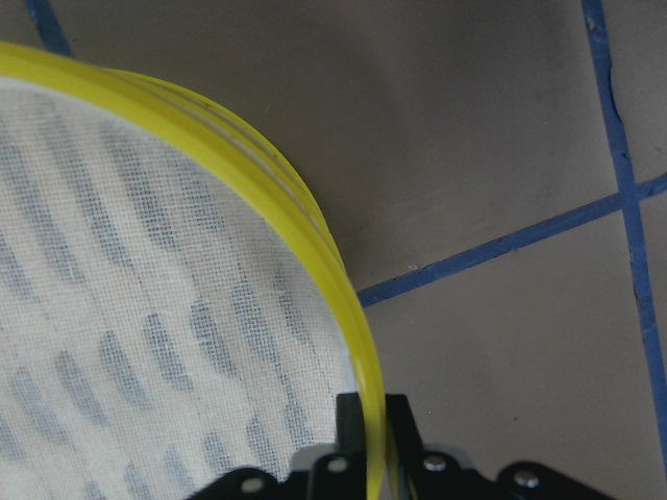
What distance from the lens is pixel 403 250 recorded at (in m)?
0.26

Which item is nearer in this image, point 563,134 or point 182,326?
point 182,326

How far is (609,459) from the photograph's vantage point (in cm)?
31.0

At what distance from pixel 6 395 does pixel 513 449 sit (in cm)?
26.9

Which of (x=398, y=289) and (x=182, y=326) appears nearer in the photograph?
(x=182, y=326)

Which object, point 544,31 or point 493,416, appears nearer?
point 544,31

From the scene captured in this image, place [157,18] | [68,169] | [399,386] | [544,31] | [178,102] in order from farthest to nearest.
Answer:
[399,386] > [544,31] > [157,18] > [68,169] > [178,102]

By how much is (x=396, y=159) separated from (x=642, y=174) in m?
0.14

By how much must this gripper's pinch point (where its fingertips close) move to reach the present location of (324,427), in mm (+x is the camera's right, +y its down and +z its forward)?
(-16, 5, 10)

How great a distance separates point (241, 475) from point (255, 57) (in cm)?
18.1

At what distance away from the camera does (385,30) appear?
8.91 inches

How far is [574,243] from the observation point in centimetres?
26.7

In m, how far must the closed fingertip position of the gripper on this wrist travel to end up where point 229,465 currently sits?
0.06

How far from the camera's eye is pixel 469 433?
292 mm

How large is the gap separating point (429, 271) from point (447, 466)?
156 millimetres

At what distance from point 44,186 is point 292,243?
3.27 inches

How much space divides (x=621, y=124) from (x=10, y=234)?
10.94 inches

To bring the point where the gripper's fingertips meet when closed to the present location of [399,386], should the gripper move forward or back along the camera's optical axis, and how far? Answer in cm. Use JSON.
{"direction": "forward", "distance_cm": 11.7}

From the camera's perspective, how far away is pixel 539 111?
9.67 inches

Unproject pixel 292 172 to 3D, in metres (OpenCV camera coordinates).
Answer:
(-0.020, -0.037, 0.229)

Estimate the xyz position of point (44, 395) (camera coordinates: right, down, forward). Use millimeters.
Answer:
(-102, 51, 169)

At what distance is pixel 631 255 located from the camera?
0.898 feet

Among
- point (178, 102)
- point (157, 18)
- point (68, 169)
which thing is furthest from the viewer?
point (157, 18)

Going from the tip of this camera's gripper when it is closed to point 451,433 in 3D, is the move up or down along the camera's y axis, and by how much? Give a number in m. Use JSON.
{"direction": "down", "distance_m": 0.052}

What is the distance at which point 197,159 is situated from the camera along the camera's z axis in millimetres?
116

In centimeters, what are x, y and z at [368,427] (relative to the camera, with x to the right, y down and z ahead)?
(1.0, 5.2, 14.1)

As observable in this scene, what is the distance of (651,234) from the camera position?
0.27 m
